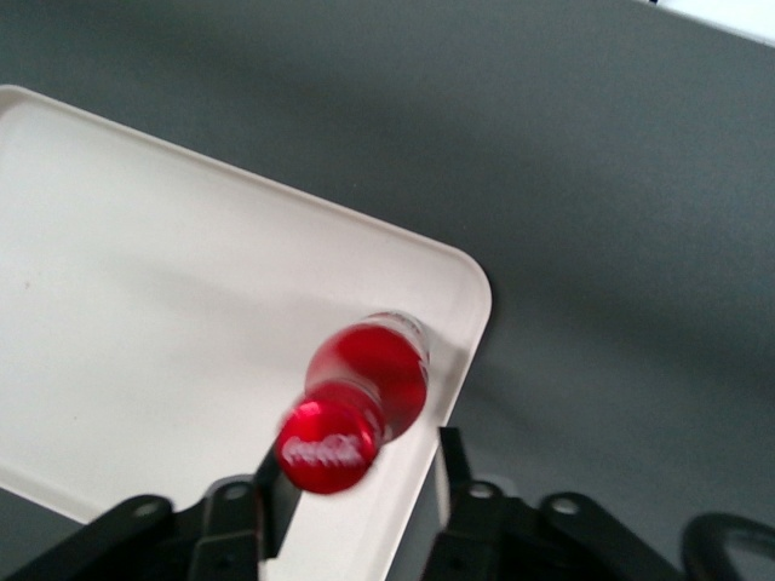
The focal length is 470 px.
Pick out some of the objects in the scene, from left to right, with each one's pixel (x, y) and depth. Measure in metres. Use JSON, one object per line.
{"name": "white plastic tray", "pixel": [164, 306], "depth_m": 0.318}
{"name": "red Coca-Cola bottle", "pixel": [366, 384], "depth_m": 0.150}

